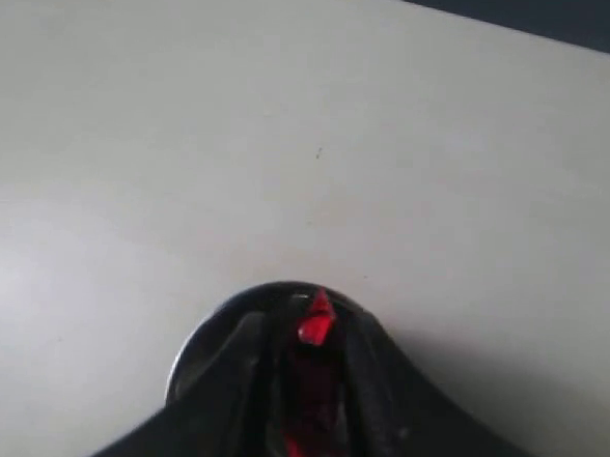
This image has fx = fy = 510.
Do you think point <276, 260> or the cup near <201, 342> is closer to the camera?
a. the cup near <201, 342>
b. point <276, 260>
a. the cup near <201, 342>
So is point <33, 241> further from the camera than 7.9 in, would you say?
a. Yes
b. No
a. Yes
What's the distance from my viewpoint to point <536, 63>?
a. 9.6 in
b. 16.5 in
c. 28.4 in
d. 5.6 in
a. 9.6 in
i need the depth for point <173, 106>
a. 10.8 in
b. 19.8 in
a. 10.8 in
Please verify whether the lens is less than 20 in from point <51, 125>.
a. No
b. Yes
b. Yes
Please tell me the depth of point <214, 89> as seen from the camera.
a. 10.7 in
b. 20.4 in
a. 10.7 in
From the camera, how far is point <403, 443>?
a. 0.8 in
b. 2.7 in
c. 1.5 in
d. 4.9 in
b. 2.7 in
